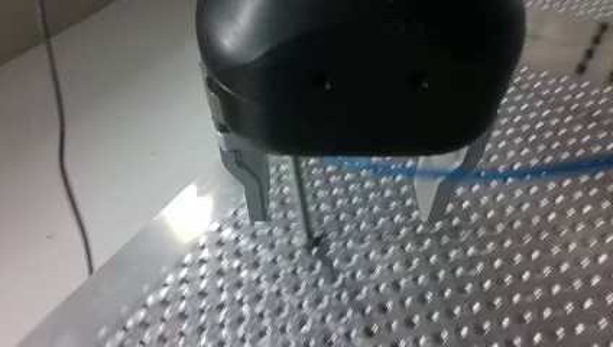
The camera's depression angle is 45°.
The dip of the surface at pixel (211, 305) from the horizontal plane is 0°.
